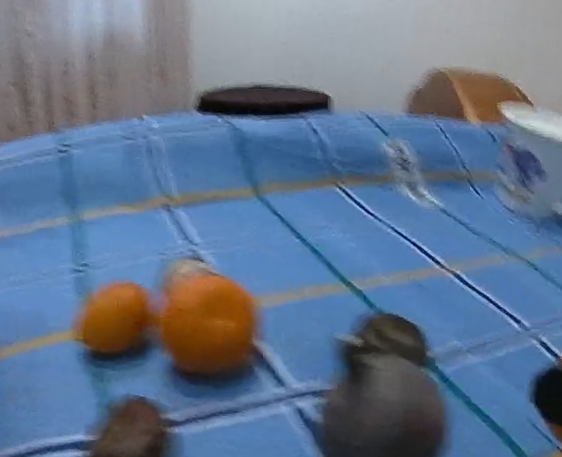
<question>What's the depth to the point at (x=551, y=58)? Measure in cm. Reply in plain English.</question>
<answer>The depth of the point at (x=551, y=58) is 228.9 cm.</answer>
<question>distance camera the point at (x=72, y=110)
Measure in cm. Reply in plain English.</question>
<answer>From the lens, the point at (x=72, y=110) is about 161.3 cm away.</answer>
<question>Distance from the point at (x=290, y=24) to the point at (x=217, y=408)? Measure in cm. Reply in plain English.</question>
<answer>The estimated distance from the point at (x=290, y=24) to the point at (x=217, y=408) is 254.2 cm.</answer>
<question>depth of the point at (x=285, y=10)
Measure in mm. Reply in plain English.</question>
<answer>In camera coordinates, the point at (x=285, y=10) has a depth of 2416 mm.</answer>
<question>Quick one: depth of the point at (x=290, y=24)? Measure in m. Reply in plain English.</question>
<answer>Relative to the camera, the point at (x=290, y=24) sits at a depth of 2.445 m.</answer>
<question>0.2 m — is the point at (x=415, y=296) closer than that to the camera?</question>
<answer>no</answer>
